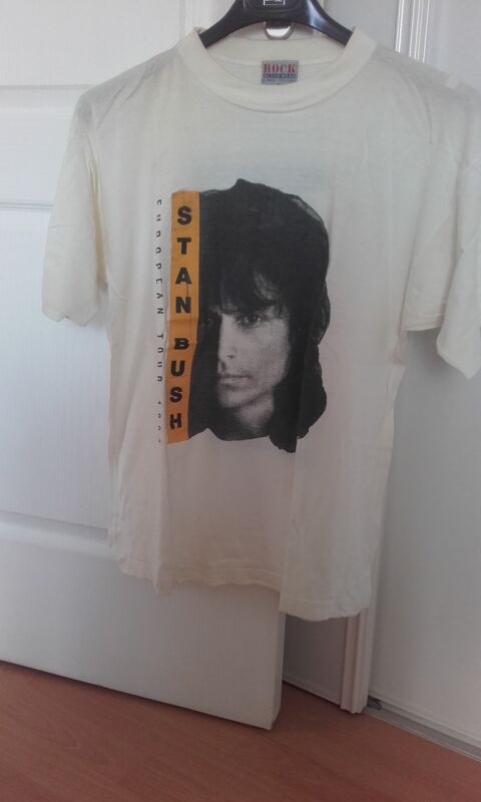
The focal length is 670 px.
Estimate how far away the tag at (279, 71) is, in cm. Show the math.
Edge pixels: (261, 72), (298, 72)
Physical span: about 4.2 cm
Span in the image = 298 - 261 = 37 px
Distance from the camera = focal length * physical span / span in the image = 670 * 4.2 / 37 = 76.1 cm
